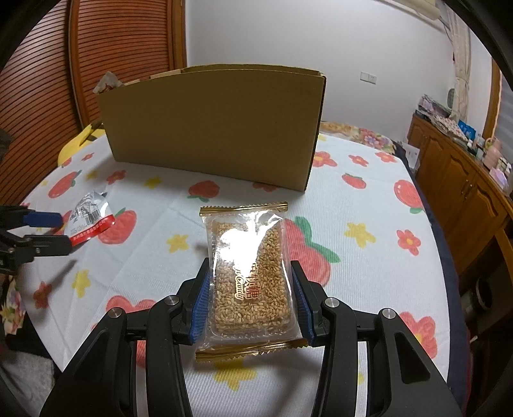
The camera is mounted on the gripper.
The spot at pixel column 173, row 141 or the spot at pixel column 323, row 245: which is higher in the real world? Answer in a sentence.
The spot at pixel column 173, row 141 is higher.

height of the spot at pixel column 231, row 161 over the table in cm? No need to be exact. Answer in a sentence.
It's 2 centimetres up.

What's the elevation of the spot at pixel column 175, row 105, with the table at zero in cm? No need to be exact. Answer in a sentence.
Its height is 9 centimetres.

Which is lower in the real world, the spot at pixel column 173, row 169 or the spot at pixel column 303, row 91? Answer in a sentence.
The spot at pixel column 173, row 169 is lower.

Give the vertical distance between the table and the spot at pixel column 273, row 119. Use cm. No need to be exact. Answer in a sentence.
It's 8 centimetres up.

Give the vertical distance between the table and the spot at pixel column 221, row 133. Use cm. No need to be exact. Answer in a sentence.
It's 6 centimetres up.

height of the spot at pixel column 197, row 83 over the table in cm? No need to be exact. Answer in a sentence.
Its height is 11 centimetres.

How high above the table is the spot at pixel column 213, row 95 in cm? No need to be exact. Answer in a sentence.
Its height is 10 centimetres.

